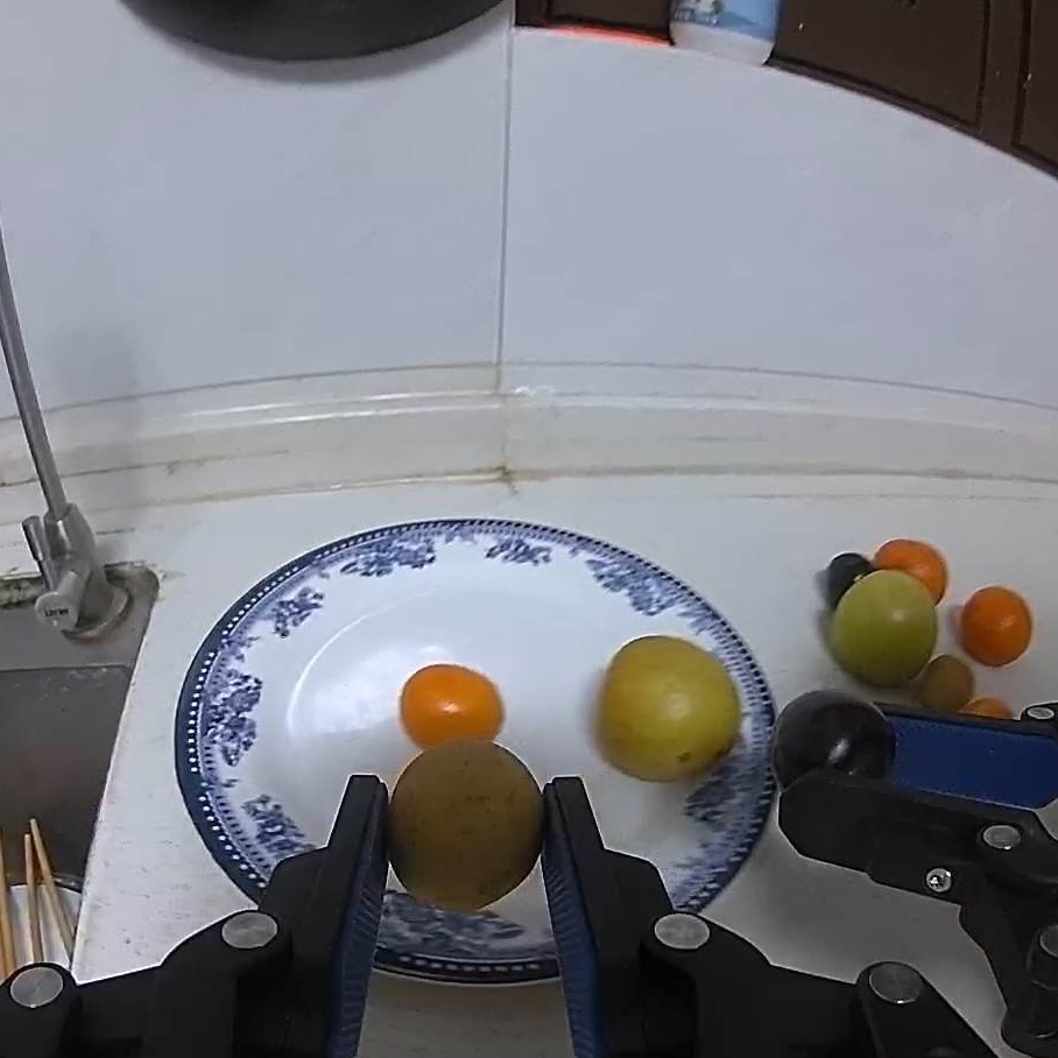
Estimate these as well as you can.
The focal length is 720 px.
**Planning a pinch grasp: is the tan round fruit @ x=468, y=804 narrower than the 0.5 in finger gap? (Y/N)**
N

**Determine the distance from the big yellow fruit @ x=669, y=695 to the blue-and-white plate @ x=294, y=689. Answer in inches.**
Roughly 5.4 in.

